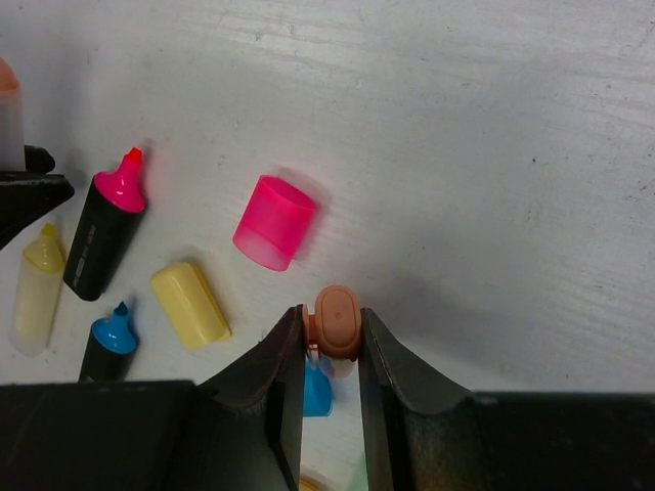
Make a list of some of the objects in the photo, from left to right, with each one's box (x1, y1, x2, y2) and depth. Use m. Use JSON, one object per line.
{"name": "yellow highlighter", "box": [9, 223, 64, 356], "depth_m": 0.231}
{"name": "black pink highlighter", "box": [63, 148, 146, 301], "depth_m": 0.180}
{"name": "black blue highlighter", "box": [79, 302, 138, 382], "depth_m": 0.215}
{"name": "blue cap", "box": [91, 302, 138, 355], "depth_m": 0.214}
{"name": "yellow cap", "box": [150, 262, 230, 350], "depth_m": 0.181}
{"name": "pink cap", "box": [233, 175, 318, 271], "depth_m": 0.154}

